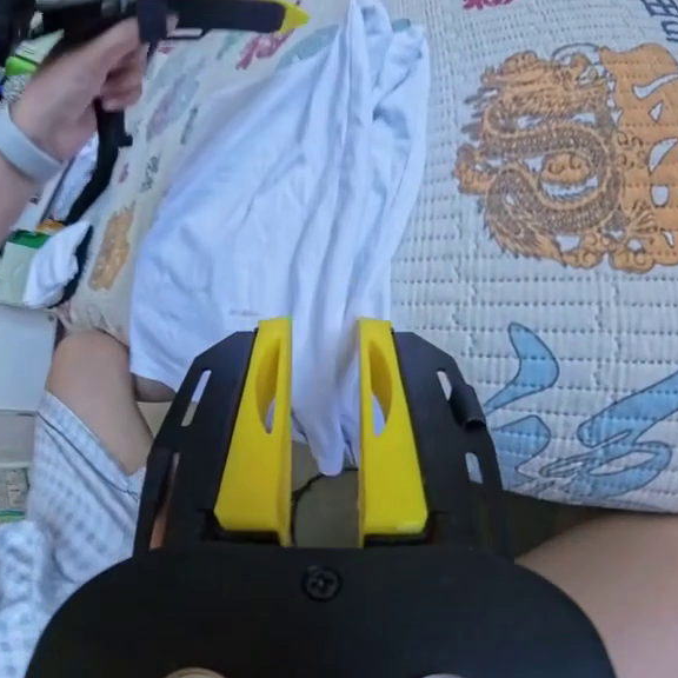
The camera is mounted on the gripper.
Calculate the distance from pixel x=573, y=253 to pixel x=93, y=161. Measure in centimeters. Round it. 84
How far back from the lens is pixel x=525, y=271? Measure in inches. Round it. 6
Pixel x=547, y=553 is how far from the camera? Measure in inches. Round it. 6
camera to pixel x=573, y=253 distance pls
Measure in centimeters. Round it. 13
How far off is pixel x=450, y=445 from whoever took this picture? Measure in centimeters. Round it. 7
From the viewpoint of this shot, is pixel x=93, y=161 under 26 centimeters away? no
